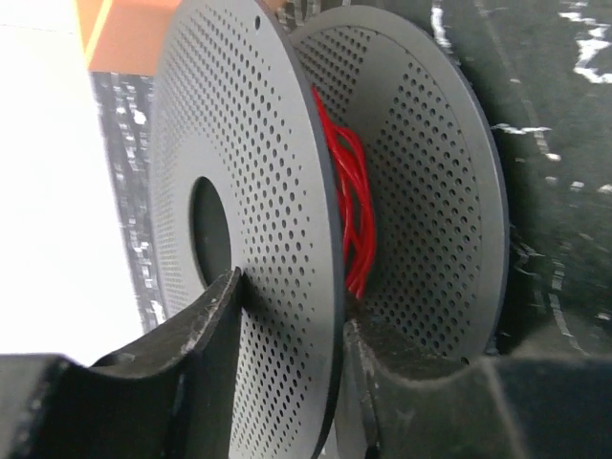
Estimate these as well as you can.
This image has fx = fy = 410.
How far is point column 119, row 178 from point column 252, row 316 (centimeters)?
49.5

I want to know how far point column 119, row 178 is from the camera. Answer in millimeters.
556

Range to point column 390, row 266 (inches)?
7.2

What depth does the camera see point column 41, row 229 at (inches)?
22.0

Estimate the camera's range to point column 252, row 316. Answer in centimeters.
13.5

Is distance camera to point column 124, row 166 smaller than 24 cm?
No

